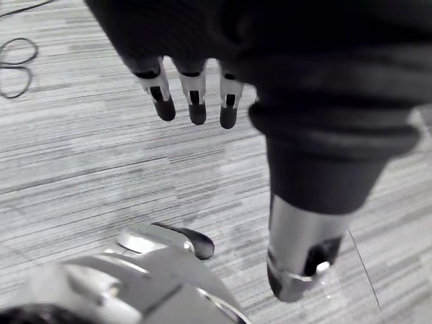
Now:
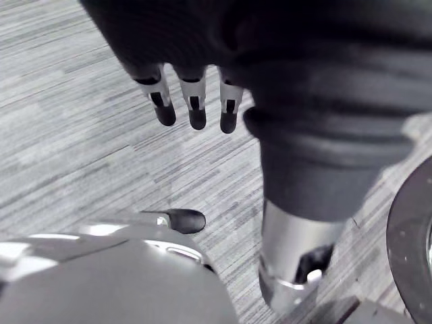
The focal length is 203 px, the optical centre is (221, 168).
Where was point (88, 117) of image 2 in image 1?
[139, 124]
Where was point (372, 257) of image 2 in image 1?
out of view
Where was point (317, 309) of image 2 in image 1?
out of view
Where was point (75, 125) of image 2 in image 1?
[126, 127]
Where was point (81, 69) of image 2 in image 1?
hidden
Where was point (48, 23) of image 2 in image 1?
hidden
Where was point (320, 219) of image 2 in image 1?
on the gripper
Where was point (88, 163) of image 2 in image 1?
[126, 163]
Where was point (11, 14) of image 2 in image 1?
hidden
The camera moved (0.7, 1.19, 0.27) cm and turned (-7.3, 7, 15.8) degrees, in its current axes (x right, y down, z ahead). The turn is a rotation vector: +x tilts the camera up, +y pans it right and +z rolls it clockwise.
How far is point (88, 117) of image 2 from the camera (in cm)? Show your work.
In image 1: (139, 124)
Lens distortion: small
Corrected for the turn = (139, 124) rotated by (7.3, -7, -15.8) degrees = (92, 123)
Disparity in y = 123 − 117 = 6 px, too small to triangulate
Depth by eye ≈ 54.0 cm
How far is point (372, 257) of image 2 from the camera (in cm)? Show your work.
In image 1: out of view, so can't triangulate
Depth by eye ≈ 63.7 cm
